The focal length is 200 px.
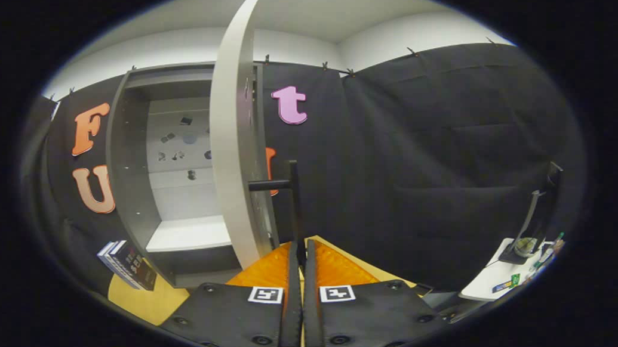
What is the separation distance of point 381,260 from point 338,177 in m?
0.73

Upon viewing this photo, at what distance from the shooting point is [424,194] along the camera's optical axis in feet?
3.19

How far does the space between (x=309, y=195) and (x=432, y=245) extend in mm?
833

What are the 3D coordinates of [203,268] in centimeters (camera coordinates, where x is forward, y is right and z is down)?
(59.5, -40.8, 42.1)

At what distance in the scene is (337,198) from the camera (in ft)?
3.97

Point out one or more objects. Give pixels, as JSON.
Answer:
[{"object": "white stand", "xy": [497, 276]}, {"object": "cabinet door", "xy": [232, 133]}, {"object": "black door handle", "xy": [297, 211]}, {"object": "yellow table", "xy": [148, 301]}, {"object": "dark box", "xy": [128, 264]}]

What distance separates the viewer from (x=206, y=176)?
66.6 cm

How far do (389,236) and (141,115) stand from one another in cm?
146.2

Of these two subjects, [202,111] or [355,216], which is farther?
[355,216]

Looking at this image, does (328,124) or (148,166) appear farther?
(328,124)

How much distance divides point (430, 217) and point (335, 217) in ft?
1.95

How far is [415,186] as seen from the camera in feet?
3.35

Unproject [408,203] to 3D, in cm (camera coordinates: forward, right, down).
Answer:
(105.0, 59.6, 20.3)

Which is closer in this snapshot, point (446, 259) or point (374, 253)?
point (446, 259)

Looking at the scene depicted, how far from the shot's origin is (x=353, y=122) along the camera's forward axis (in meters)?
1.31

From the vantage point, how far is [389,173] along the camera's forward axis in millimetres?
1145

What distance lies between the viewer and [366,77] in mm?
1231

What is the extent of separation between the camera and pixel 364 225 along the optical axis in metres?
1.29
